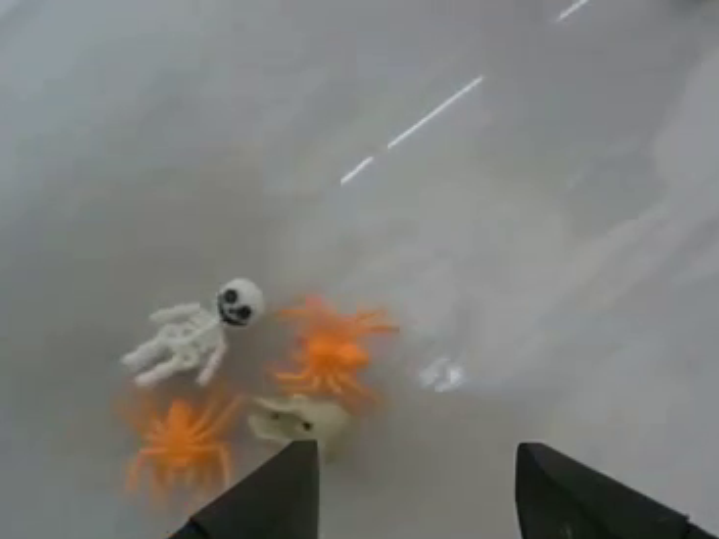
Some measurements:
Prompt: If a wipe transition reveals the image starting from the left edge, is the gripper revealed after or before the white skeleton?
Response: After.

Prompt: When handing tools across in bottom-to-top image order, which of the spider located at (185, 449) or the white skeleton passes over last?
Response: The white skeleton.

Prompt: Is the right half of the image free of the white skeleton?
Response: Yes.

